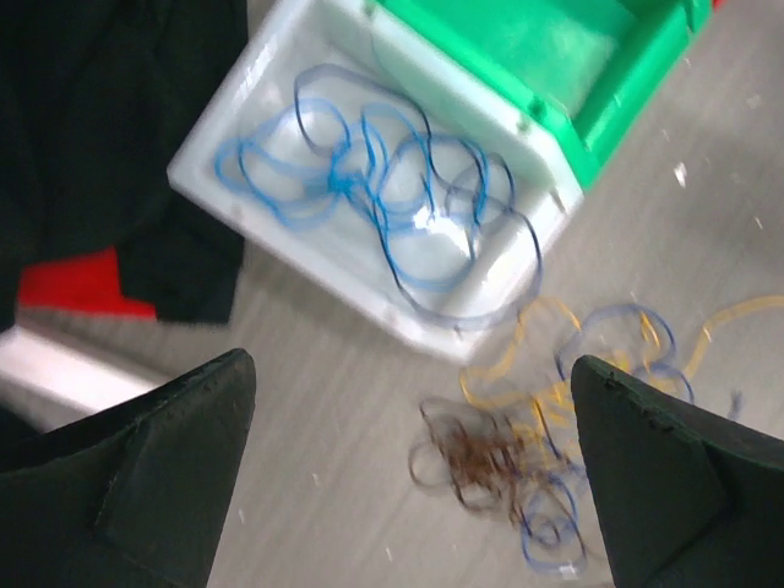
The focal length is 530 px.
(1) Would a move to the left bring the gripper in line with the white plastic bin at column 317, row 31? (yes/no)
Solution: yes
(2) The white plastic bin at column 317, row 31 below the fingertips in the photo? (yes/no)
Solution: No.
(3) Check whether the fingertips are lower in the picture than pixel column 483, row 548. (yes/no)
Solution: No.
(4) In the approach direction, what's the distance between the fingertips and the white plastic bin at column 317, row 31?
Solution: About 18.9 centimeters.
